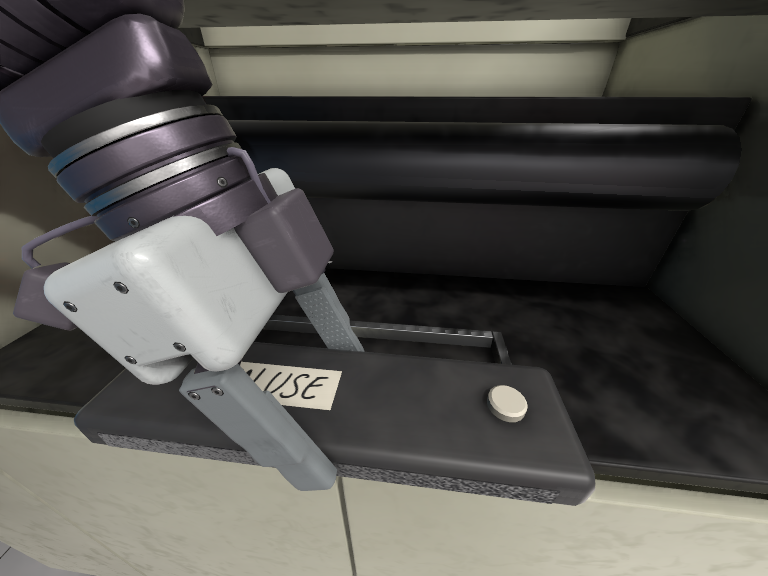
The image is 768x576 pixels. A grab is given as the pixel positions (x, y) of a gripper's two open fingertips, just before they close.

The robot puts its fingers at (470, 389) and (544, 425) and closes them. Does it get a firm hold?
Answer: Yes

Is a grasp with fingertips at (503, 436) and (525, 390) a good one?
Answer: Yes

